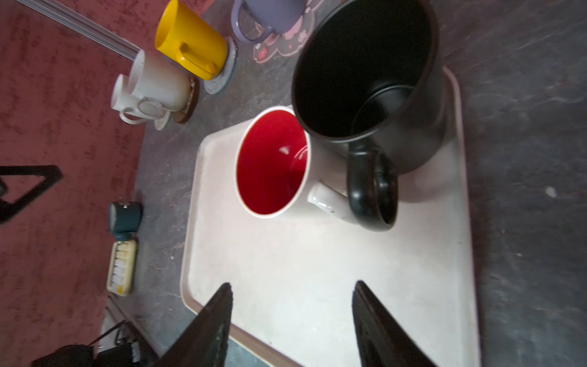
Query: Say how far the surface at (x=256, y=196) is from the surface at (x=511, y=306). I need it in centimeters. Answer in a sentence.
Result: It's about 18.9cm.
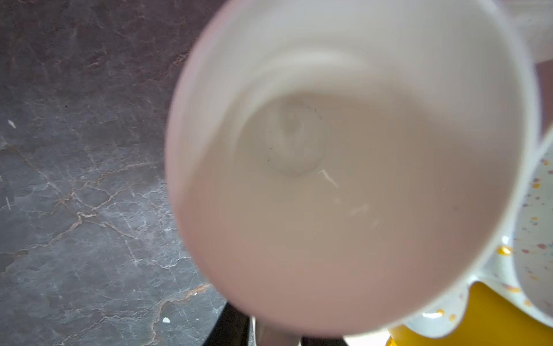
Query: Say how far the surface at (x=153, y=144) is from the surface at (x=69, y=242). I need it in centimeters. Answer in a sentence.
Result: It's about 10.6cm.
